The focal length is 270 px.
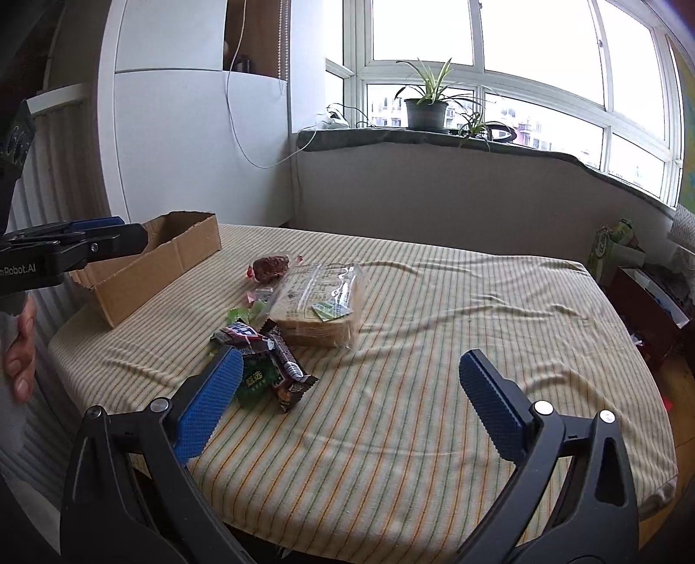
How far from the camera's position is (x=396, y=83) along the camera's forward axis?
122.2cm

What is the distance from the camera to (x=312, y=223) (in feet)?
3.147

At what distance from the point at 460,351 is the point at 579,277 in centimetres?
30.1

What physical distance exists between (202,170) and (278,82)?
426 millimetres

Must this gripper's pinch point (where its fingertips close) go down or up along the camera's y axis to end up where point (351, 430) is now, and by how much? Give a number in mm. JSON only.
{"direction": "down", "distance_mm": 73}

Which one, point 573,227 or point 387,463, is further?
point 573,227

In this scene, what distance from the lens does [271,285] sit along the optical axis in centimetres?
33.0

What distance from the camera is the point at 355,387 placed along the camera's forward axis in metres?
0.199

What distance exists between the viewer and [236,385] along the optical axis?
0.095m

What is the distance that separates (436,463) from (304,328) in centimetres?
15.1

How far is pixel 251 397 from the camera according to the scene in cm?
18.0

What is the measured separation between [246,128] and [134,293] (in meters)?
0.563

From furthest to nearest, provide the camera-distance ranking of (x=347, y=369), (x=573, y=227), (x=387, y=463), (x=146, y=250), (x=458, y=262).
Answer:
(x=573, y=227) → (x=146, y=250) → (x=458, y=262) → (x=347, y=369) → (x=387, y=463)

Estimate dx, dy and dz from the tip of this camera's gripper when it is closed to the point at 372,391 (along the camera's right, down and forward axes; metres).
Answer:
(0.017, 0.055, 0.066)

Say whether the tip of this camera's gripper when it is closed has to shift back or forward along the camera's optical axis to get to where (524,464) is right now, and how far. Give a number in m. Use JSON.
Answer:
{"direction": "back", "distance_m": 0.088}

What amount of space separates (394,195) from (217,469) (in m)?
0.802

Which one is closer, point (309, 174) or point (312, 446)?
point (312, 446)

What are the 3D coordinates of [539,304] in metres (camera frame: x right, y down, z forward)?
(0.245, 0.038, 0.279)

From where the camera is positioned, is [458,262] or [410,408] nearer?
[410,408]

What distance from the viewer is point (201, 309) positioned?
0.278m

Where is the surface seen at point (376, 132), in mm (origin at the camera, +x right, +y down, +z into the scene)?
(84, -431, 728)

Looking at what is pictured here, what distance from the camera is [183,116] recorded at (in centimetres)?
42.6

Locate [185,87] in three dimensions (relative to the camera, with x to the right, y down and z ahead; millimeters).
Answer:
(-358, -410, 394)

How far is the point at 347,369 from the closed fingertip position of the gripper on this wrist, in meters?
0.096

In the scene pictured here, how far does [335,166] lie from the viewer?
2.697ft

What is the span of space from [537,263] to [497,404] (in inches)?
15.56

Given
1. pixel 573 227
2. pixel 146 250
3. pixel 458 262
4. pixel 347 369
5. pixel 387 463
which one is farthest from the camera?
pixel 573 227
